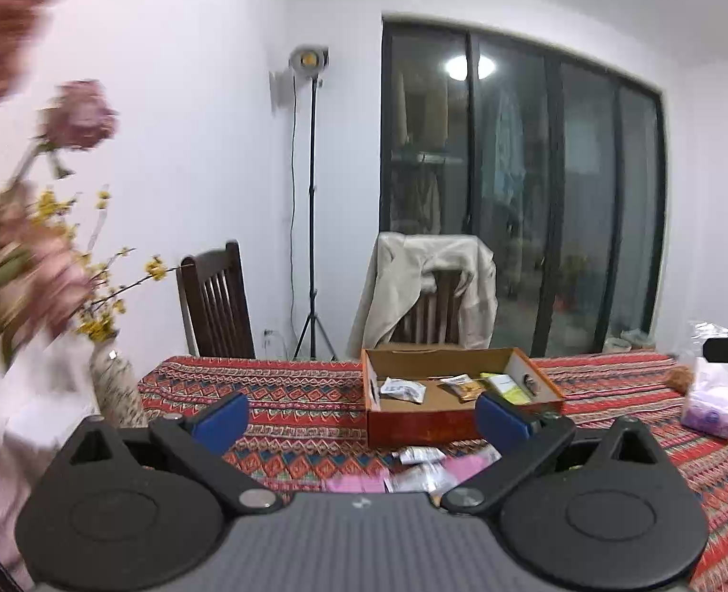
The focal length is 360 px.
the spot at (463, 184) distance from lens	2.102m
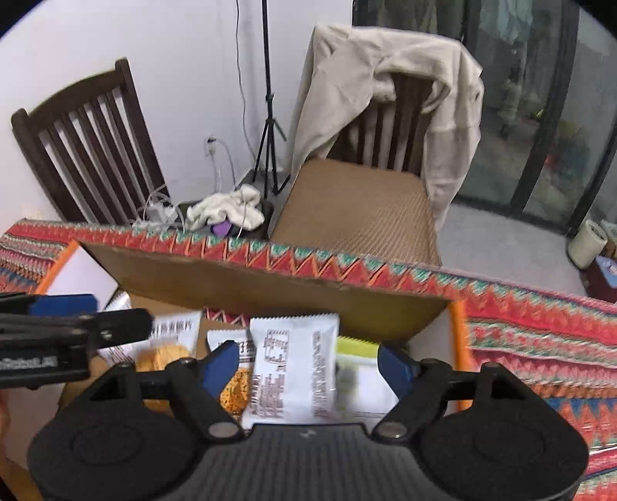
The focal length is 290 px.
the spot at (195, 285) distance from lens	0.215m
